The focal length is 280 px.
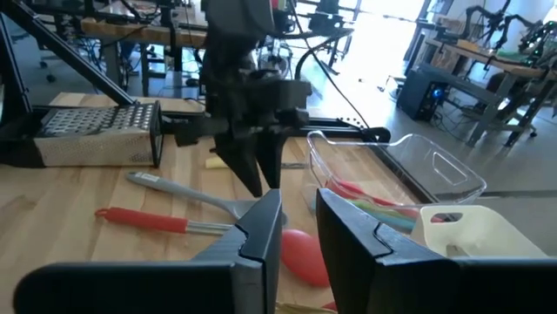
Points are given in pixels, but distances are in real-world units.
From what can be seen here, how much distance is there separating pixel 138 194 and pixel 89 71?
0.24 metres

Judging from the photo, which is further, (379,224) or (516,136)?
(516,136)

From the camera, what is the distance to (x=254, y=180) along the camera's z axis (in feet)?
1.08

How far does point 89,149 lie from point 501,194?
2821 millimetres

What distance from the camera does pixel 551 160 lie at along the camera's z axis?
3.04 m

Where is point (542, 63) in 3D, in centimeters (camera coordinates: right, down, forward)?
(258.7, -89.2, 273.9)

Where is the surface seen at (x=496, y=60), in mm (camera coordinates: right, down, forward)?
(2219, -953, 2836)

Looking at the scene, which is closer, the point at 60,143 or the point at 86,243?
the point at 86,243

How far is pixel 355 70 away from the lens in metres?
4.66

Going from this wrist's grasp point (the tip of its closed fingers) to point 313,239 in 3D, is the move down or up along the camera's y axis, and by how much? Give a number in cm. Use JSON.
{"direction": "down", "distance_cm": 9.4}

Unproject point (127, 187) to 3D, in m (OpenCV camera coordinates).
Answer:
(-0.233, 0.051, 0.441)

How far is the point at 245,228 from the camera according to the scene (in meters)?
0.07

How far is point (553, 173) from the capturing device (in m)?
2.77

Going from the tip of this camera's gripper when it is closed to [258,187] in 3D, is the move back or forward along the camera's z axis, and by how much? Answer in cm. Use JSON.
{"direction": "forward", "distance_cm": 22.6}

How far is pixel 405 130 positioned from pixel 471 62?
50.65 inches

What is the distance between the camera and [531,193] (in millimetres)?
2378

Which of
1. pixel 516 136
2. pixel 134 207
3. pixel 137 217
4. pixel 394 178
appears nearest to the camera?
pixel 137 217

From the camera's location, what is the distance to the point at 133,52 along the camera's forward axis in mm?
2753

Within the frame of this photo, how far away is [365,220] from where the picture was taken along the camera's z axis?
0.08 meters

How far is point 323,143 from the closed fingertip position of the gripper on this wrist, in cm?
57.9

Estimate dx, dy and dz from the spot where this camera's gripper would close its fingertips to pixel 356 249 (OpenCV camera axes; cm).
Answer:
(0.9, 0.5, -3.9)

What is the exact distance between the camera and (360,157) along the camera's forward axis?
649mm

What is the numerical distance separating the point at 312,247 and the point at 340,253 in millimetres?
298

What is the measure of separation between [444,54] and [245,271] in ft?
13.95

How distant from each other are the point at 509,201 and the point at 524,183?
49.0 cm

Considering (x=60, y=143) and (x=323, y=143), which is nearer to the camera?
(x=60, y=143)

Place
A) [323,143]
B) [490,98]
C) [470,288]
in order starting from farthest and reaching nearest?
[490,98]
[323,143]
[470,288]
